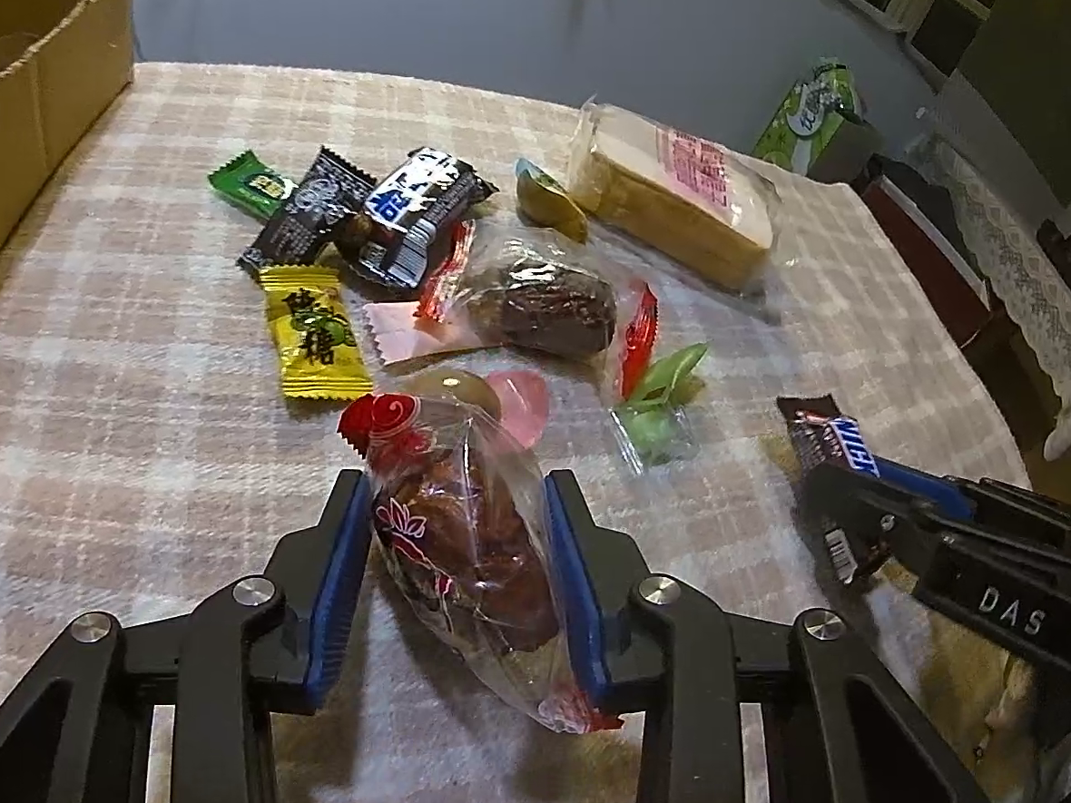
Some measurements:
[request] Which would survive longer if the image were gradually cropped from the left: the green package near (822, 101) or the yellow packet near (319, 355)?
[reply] The green package.
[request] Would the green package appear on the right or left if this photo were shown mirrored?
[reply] Left.
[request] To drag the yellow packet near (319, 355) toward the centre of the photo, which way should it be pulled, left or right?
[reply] Right.
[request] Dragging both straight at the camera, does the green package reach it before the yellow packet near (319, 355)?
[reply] No.
